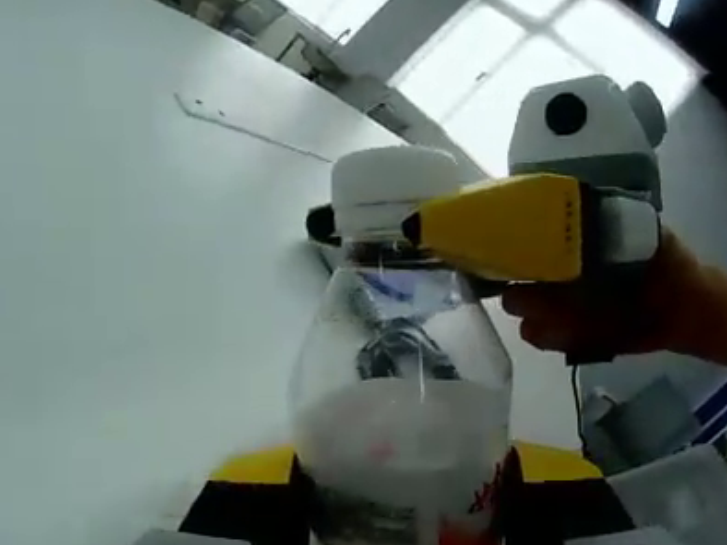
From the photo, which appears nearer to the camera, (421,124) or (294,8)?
(421,124)

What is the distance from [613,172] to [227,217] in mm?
261

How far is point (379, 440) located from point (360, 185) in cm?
5.5

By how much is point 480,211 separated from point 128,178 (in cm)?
24.9

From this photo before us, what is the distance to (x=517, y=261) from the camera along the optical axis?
0.08 meters

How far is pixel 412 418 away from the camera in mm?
73

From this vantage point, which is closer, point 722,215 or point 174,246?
point 174,246

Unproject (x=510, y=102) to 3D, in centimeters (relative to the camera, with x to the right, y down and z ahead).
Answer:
(103.1, -123.7, 246.7)

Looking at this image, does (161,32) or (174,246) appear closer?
(174,246)

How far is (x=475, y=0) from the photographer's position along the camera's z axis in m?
2.50

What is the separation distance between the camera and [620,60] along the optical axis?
202.4 centimetres

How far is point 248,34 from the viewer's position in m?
2.56

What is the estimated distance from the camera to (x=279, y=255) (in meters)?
0.30

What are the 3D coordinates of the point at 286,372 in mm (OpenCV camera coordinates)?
(-44, 56, 214)

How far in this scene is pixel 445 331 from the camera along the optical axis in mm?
77

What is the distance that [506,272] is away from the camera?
0.267 ft

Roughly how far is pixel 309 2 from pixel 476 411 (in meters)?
4.32

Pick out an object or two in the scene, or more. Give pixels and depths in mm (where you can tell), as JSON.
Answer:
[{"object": "clear plastic bottle", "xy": [401, 464]}, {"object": "white table", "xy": [28, 263]}, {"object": "white cap", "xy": [388, 185], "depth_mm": 84}, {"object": "flat white strip", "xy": [250, 126], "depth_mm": 467}]
